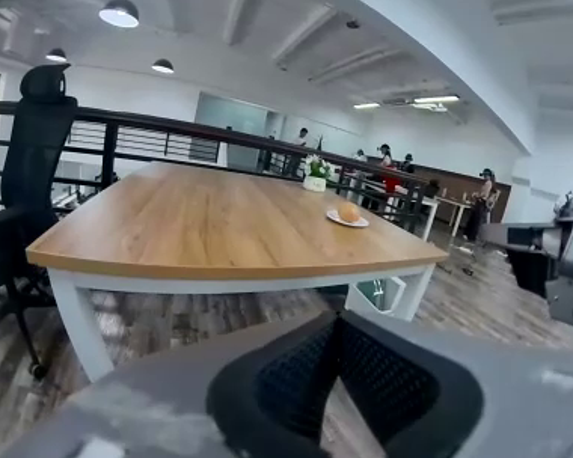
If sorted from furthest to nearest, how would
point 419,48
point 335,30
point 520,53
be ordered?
point 335,30 > point 520,53 > point 419,48

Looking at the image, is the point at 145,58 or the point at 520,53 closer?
the point at 520,53

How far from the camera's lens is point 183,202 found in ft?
2.11

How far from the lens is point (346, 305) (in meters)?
1.54

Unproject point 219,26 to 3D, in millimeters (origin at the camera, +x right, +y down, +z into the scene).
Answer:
(-1871, -4813, 4239)

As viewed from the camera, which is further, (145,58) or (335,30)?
(145,58)

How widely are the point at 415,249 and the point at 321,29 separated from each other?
4.75 meters

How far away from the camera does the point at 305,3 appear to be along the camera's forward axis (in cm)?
281.5

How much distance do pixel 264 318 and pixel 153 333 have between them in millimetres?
612

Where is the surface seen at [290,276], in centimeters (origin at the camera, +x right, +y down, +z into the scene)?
(0.6, 9.4, 45.4)

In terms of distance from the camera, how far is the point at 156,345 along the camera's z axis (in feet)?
3.34

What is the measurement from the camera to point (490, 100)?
1.89 metres

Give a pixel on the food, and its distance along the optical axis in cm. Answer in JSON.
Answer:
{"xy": [349, 210], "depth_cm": 75.5}

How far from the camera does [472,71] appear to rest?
1647mm

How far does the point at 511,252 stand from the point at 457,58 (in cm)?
268.6

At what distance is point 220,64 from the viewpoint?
5.18m

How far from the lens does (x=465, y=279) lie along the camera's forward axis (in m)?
2.26

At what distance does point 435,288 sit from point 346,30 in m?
4.50
